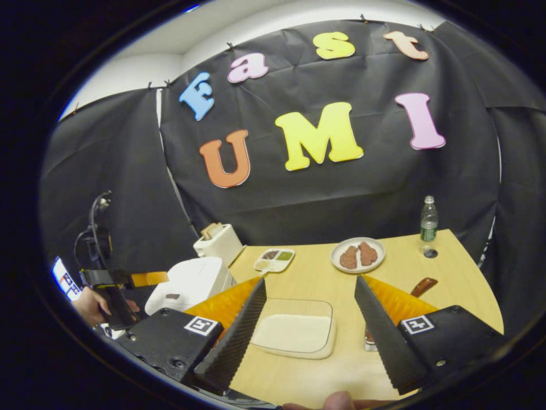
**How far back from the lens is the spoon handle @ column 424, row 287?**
That's 19.0 cm.

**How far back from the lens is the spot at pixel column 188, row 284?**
That's 44.9 cm.

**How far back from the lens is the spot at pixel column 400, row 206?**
That's 65.5 cm.

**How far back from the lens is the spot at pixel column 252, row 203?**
That's 94.6 cm.

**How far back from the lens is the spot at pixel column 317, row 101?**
That's 69.6 cm.

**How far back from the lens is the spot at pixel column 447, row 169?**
That's 51.4 cm.

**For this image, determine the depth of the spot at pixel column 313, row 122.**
73.2 cm from the camera.

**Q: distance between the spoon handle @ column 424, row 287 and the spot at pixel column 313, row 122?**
My estimate is 79.6 cm.

